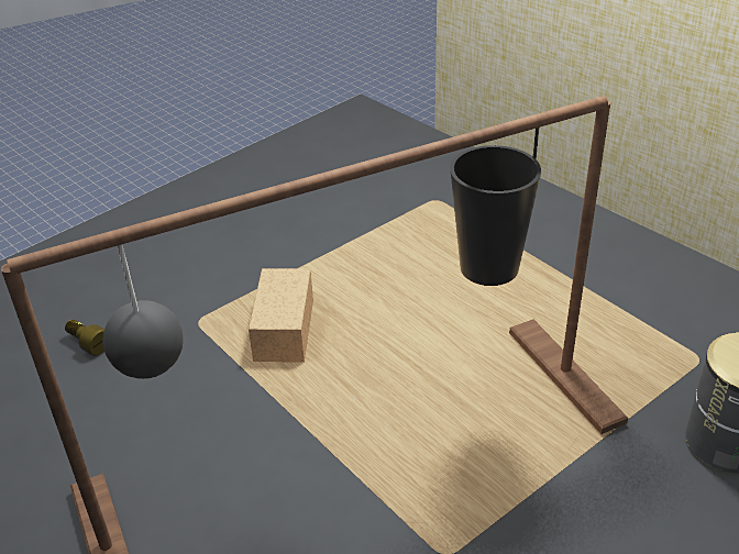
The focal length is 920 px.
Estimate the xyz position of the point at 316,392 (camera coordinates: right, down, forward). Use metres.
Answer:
(-0.053, 0.116, 0.916)

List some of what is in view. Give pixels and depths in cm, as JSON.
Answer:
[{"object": "cup", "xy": [493, 213], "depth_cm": 70.9}, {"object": "box", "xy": [282, 316], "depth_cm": 93.9}, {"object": "ball", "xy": [143, 340], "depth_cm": 63.7}]

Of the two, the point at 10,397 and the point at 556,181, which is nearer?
the point at 10,397

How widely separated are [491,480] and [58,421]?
1.243 feet

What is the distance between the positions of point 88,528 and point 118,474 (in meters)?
0.07

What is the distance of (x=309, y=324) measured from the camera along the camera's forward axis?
99.3 centimetres

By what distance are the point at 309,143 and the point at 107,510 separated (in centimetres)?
65.9

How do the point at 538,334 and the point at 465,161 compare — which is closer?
the point at 465,161

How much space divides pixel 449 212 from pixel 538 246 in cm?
12.7

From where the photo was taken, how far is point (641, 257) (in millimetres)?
1073

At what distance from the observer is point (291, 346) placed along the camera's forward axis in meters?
0.94

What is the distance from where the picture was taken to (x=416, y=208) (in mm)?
1167

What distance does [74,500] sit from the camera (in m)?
0.81

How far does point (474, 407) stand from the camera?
35.21 inches

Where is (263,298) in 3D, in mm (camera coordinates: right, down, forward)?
(-111, 23, 962)

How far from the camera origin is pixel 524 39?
1367mm

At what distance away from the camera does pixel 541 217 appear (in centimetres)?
114.4
